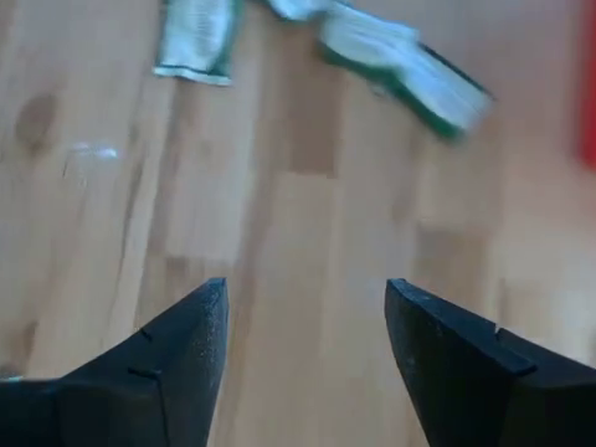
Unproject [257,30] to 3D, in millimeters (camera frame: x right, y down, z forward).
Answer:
(-22, -104, 216)

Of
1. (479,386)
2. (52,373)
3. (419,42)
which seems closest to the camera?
(479,386)

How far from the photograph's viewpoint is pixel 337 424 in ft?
0.61

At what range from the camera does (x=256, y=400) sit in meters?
0.18

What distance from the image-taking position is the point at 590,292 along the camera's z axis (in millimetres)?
213

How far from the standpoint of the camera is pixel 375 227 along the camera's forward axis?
0.20 metres

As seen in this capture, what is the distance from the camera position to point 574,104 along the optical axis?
23.0 cm

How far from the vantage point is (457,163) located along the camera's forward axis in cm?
21.6

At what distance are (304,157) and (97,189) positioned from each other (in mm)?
104

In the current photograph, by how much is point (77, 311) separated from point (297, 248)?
10.8cm

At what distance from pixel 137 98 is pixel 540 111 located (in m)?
0.22

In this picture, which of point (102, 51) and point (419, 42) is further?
point (419, 42)

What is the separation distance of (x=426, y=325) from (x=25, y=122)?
0.21m

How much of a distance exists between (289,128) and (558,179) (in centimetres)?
14.5

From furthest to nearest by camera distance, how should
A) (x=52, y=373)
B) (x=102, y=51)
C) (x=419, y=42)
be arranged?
1. (x=419, y=42)
2. (x=102, y=51)
3. (x=52, y=373)

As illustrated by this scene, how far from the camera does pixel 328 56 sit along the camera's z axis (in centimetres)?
21.7

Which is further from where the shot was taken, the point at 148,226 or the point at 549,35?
the point at 549,35

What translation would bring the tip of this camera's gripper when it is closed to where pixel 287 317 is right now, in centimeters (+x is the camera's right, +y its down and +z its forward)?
(-0.9, 2.6, 8.3)

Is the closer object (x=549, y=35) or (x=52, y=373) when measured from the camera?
(x=52, y=373)

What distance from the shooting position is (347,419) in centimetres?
18.8

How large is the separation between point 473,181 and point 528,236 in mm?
39

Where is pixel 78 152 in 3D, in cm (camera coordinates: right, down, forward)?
(-10.9, -3.6, 19.3)

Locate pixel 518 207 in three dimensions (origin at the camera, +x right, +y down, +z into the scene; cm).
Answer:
(11.4, -0.8, 21.6)

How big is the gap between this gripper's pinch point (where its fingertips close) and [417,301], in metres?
0.03

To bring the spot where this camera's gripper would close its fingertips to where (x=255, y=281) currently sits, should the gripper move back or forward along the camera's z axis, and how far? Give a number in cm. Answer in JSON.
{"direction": "forward", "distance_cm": 8.4}

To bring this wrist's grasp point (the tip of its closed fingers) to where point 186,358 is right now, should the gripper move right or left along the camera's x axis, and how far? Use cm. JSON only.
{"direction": "left", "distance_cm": 2.3}

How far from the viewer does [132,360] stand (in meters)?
0.06
